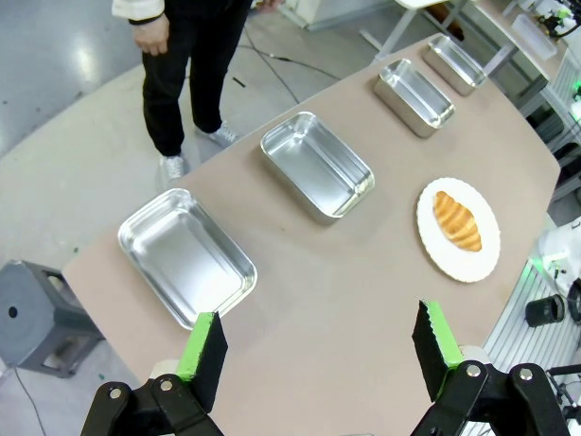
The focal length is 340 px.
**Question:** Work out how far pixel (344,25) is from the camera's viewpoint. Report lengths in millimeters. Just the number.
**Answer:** 2200

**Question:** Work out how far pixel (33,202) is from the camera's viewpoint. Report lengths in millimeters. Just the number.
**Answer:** 1284

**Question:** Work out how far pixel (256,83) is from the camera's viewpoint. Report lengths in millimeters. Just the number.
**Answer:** 1798

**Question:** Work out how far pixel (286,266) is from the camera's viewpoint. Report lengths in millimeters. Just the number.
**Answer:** 537

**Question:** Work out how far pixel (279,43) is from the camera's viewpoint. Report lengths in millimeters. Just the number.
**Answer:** 1960

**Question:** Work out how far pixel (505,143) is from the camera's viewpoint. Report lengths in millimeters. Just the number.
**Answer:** 809

